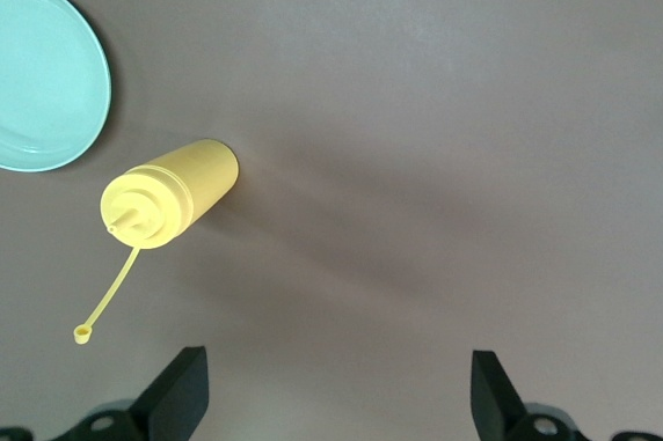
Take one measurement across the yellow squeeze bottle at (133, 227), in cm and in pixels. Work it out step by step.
Physical span: about 5.3 cm
Edges: (102, 198), (155, 247)
Apparent span = sqrt((155 - 102)^2 + (247 - 198)^2) = 72 px
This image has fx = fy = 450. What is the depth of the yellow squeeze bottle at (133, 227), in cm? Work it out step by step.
Depth = focal length * physical span / apparent span = 450 * 5.3 / 72 = 33.1 cm
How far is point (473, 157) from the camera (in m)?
0.492
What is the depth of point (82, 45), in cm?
46.0
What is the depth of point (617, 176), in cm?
49.6
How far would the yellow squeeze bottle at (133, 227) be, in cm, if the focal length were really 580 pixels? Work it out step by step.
Depth = focal length * physical span / apparent span = 580 * 5.3 / 72 = 42.7 cm
